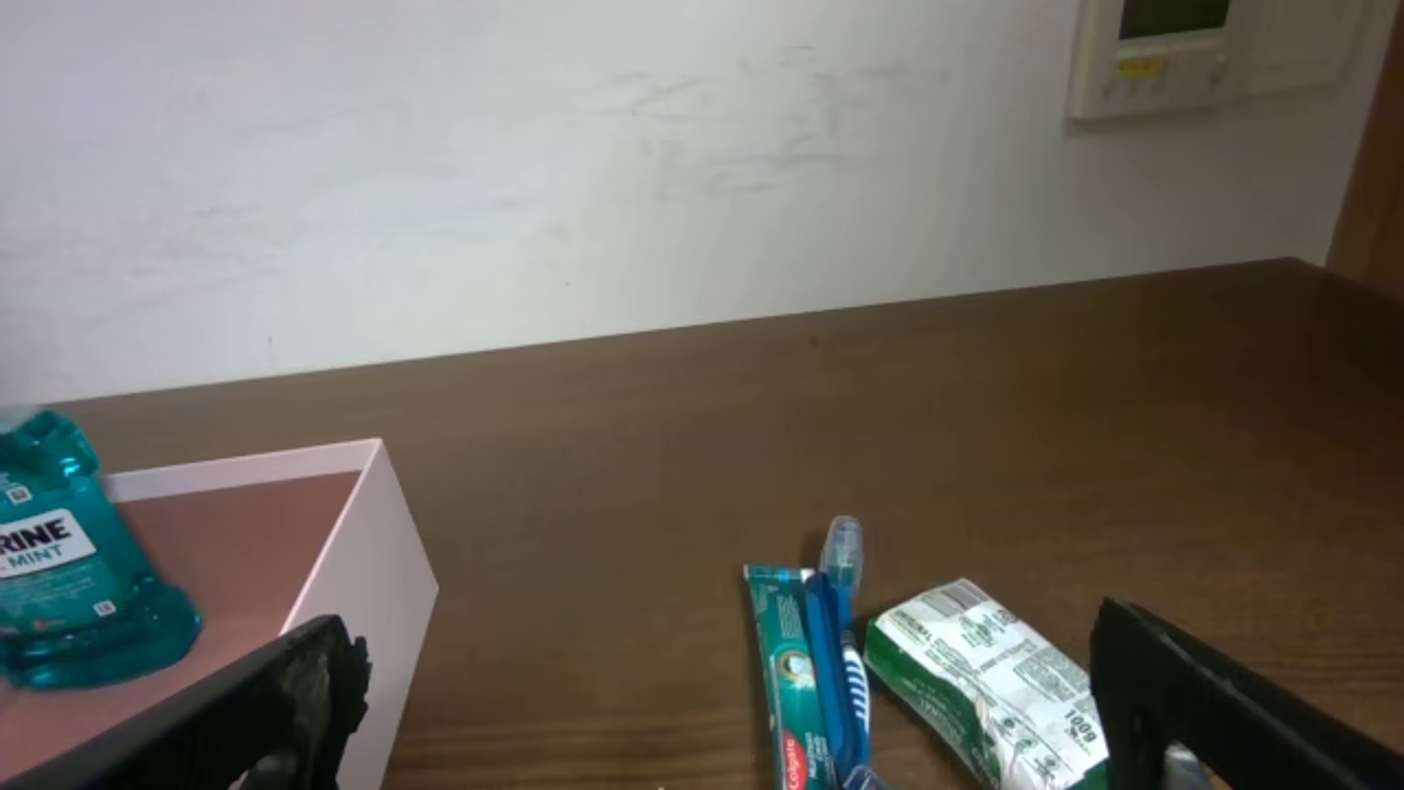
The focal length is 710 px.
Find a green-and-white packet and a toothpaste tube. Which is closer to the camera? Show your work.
Green-and-white packet: pixel (997, 690), depth ≈ 24.5 cm
Toothpaste tube: pixel (777, 582), depth ≈ 32.8 cm
Depths: 24.5 < 32.8
Answer: green-and-white packet
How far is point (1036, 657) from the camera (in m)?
0.256
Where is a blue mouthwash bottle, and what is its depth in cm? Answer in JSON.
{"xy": [99, 624], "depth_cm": 31.0}
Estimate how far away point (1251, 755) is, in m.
0.066
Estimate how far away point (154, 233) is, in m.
0.565
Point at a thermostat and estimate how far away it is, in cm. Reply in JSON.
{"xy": [1163, 47], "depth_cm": 53.2}
